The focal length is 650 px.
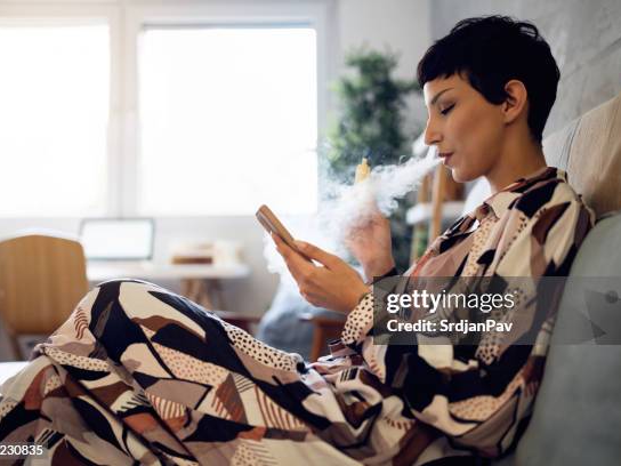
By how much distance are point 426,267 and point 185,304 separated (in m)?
0.45

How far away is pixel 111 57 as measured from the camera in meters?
4.74

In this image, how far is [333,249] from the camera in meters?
1.51

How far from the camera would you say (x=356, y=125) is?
402 cm

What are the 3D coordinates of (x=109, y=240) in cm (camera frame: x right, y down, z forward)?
(-141, 5, 451)

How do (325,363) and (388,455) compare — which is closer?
(388,455)

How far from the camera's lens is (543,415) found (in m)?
0.84

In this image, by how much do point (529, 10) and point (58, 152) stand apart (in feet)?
12.1

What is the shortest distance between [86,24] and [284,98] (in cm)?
156

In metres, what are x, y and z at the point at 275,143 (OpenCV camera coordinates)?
(-0.26, -0.67, 4.80)

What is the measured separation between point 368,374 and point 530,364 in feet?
0.84

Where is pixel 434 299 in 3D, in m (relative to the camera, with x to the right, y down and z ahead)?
(0.20, 0.11, 1.04)

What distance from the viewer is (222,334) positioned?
3.40ft

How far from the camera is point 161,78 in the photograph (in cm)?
481

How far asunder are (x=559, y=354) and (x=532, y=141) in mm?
520

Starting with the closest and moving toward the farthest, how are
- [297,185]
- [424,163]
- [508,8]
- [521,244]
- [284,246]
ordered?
[521,244], [284,246], [424,163], [508,8], [297,185]

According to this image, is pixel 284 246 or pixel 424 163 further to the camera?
pixel 424 163

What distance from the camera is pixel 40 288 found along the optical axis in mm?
3389

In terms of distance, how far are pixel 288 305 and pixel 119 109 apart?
2523 mm

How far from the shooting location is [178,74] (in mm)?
4820

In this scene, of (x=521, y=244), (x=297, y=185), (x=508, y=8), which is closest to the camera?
(x=521, y=244)

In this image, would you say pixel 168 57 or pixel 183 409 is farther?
pixel 168 57

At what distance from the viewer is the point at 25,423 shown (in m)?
0.99
